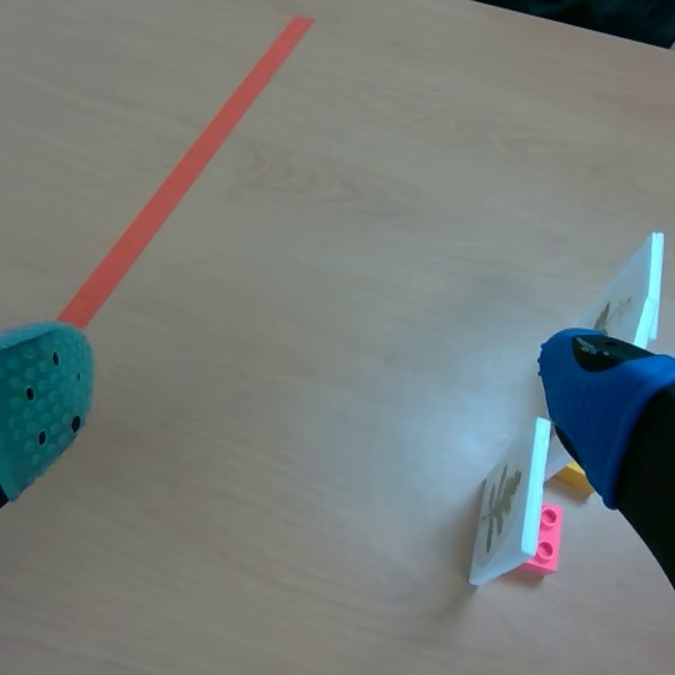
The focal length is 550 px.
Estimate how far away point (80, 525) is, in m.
0.287
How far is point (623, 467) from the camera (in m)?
0.093
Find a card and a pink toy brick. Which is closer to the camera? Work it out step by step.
Card: pixel (515, 484), depth ≈ 23.2 cm
Pink toy brick: pixel (551, 528), depth ≈ 27.8 cm
Comparison: 23.2 < 27.8
Answer: card
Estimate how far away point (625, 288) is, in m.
0.279
